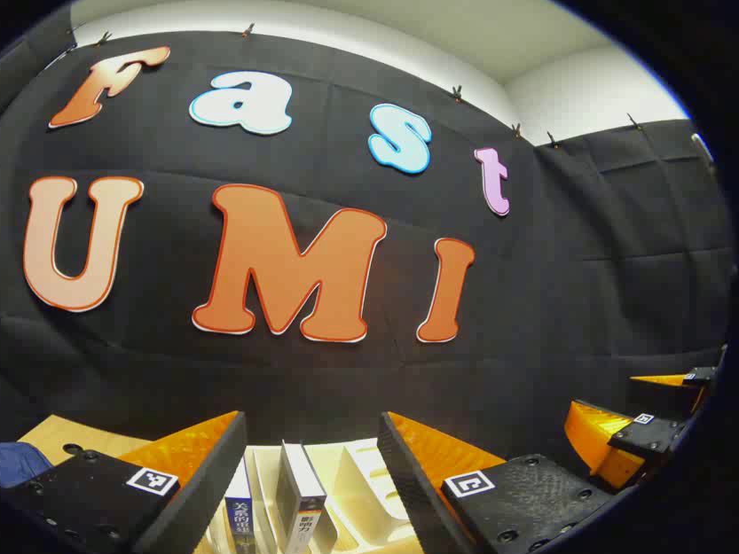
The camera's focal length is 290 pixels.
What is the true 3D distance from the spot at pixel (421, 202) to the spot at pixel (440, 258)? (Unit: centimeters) About 16.6 cm
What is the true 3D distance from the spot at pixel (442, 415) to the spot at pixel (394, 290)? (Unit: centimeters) About 51.5 cm
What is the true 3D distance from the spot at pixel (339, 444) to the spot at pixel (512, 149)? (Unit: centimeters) About 116.4 cm
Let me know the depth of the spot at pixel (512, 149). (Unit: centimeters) About 87.7 cm
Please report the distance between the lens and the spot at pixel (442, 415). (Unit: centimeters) About 79.4 cm
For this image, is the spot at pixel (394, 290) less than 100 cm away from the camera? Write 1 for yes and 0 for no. 1
